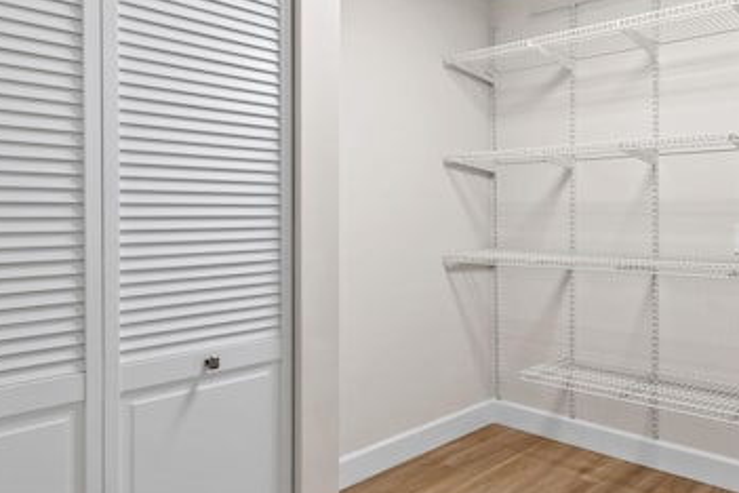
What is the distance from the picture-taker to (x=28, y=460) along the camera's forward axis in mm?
1322

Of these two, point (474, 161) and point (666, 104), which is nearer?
point (666, 104)

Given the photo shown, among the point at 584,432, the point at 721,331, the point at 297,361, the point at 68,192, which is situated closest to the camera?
the point at 68,192

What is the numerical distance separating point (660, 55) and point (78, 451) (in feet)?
8.56

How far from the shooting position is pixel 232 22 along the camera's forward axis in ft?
5.09

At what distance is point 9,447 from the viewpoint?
4.26ft

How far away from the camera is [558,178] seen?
307 centimetres

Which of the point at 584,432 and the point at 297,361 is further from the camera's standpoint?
the point at 584,432

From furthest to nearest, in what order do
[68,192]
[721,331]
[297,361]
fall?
[721,331] → [297,361] → [68,192]

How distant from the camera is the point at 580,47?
290 centimetres

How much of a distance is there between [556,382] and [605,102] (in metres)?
1.34

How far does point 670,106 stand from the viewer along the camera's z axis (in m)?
2.63

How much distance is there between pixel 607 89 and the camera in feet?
9.38

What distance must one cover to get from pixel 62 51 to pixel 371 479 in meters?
2.18

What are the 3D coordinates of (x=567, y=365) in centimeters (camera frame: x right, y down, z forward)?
(102, 60, 310)

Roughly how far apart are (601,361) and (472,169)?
1183 mm

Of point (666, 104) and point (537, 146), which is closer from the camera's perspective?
point (666, 104)

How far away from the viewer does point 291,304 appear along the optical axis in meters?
1.68

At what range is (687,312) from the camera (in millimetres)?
2628

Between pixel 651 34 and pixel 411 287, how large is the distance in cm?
160

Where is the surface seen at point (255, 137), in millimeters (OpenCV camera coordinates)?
(-272, -271, 1601)

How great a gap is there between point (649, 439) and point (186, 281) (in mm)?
2269

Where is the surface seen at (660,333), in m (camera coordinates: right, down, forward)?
(1.34, 0.40, 2.73)
